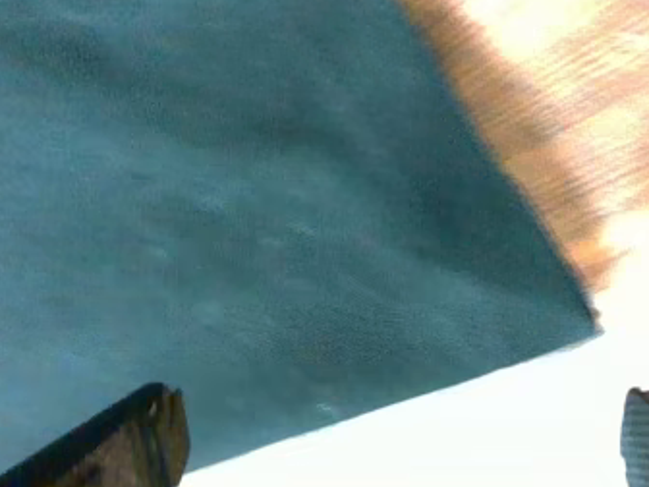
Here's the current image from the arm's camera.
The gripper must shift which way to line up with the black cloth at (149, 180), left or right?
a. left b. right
a
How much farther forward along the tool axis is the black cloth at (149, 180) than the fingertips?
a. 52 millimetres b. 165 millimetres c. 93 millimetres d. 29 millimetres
a
